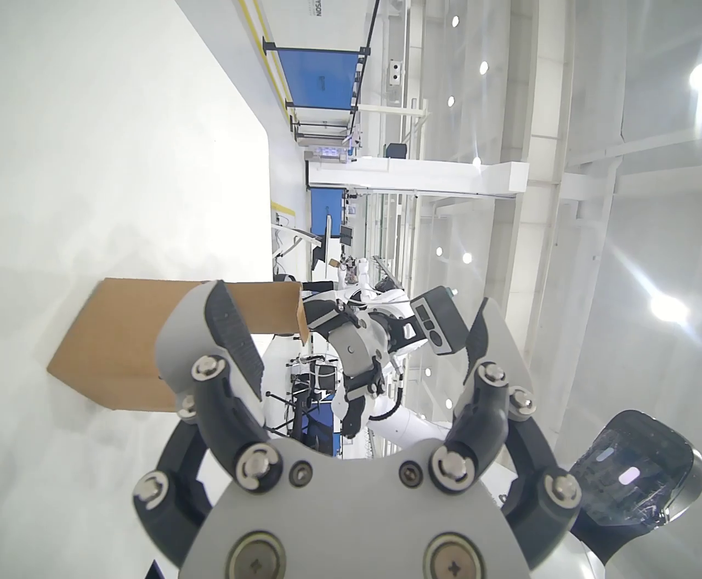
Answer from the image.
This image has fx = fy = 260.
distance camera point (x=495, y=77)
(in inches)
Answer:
Roughly 168.4 inches
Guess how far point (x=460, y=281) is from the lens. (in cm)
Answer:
Roughly 560.9 centimeters
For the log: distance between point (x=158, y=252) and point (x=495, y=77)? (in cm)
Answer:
Roughly 598.4 centimeters
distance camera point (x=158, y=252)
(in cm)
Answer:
Roughly 27.3 centimeters
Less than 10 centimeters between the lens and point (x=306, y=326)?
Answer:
No
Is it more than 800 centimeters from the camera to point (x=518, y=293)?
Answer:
No
